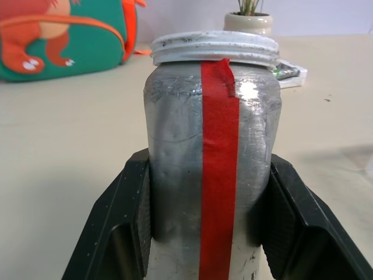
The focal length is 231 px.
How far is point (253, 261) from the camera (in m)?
0.075
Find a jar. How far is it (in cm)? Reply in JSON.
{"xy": [213, 158], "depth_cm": 6.3}
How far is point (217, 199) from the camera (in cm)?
6.4
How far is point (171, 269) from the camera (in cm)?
7.4
